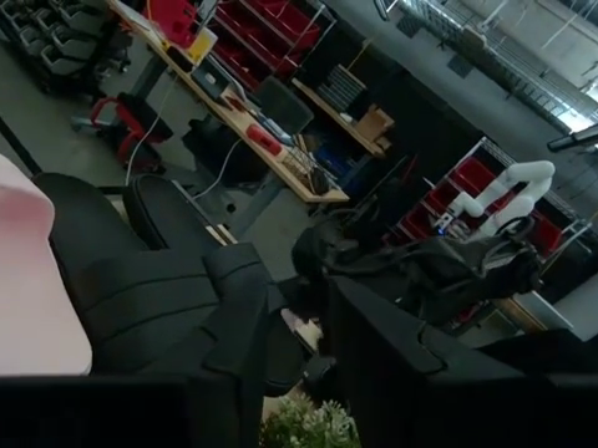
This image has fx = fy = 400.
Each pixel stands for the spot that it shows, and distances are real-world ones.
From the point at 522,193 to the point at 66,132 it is 2.56 m.
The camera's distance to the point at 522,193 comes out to 2.09 m.
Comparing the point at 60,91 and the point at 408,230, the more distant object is the point at 408,230.
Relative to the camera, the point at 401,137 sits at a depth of 4.15 m.
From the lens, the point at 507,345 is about 2.11 m away.
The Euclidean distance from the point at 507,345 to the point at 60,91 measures 3.10 m.
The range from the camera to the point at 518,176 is 2.10 m.
